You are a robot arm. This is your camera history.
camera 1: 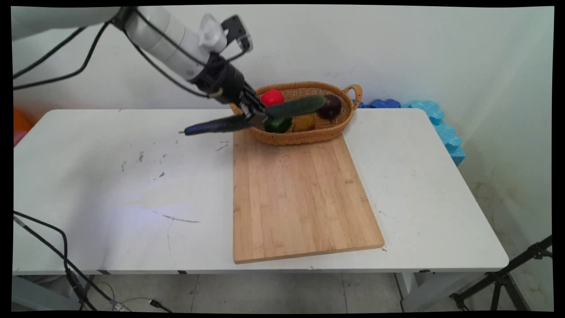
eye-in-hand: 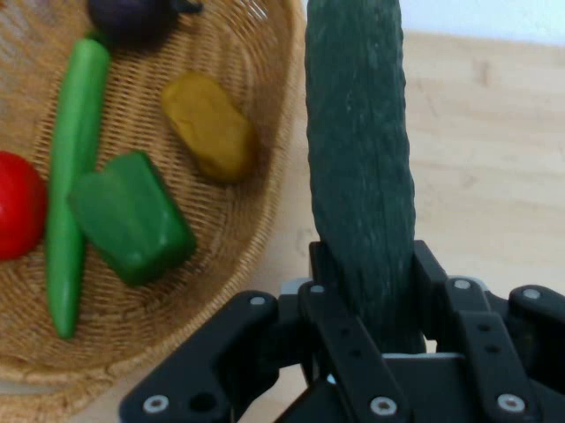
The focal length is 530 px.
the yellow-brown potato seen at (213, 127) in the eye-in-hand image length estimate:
90 millimeters
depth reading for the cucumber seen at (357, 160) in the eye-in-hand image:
175 millimeters
